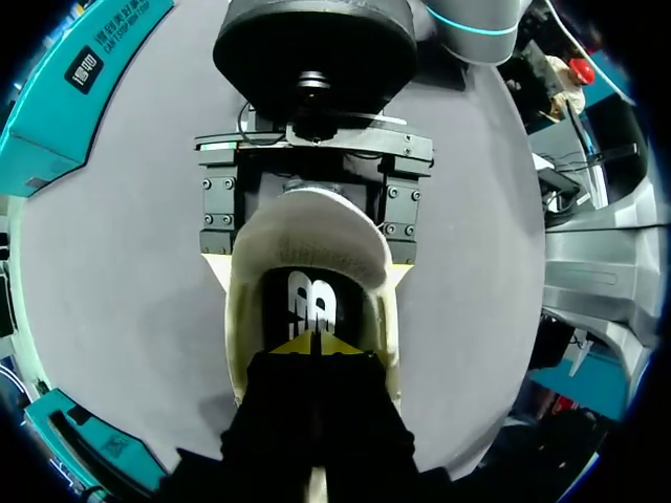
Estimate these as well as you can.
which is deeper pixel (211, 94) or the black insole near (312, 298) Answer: Pixel (211, 94), by depth.
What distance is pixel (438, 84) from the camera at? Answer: 18.5 cm or so.
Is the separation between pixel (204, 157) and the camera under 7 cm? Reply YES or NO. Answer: NO
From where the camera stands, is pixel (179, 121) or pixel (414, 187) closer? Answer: Pixel (414, 187).
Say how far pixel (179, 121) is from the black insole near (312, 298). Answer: ~20.0 cm
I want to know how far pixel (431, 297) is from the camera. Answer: About 18.2 cm from the camera.
